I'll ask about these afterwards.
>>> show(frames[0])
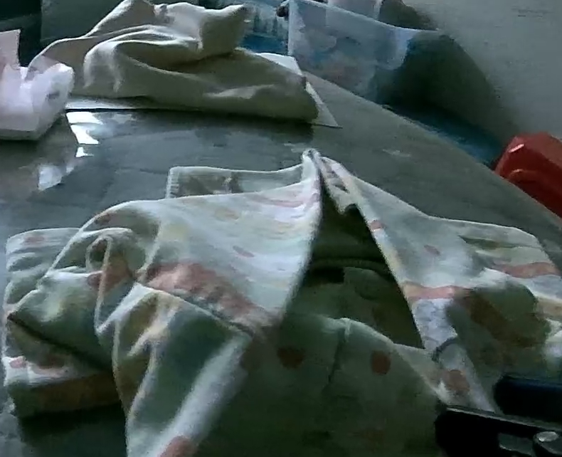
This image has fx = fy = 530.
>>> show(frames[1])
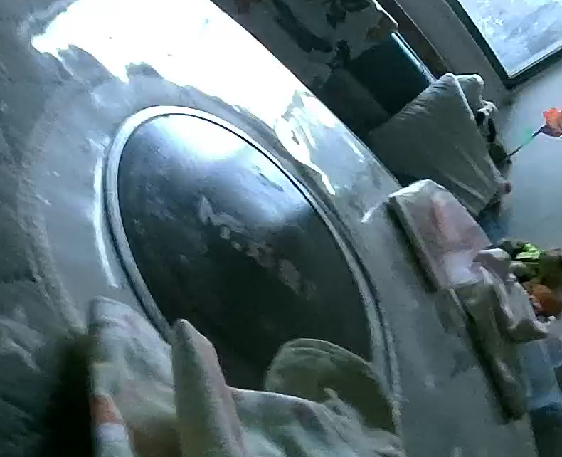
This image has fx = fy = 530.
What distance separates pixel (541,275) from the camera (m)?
Approximately 2.07 meters.
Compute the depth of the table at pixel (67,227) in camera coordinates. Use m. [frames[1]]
Its depth is about 0.22 meters.
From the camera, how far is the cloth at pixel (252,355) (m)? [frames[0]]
That's 0.16 meters.
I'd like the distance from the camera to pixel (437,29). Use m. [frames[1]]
About 2.63 meters from the camera.
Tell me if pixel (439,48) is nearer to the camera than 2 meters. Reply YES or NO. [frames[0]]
YES
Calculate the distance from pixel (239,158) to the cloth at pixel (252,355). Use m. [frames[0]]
approx 0.25 meters
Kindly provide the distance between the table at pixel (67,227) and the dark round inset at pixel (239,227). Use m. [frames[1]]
About 0.13 meters.
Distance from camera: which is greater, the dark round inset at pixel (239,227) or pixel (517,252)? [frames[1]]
Pixel (517,252) is farther.
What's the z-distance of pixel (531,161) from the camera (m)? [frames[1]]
About 2.54 meters.
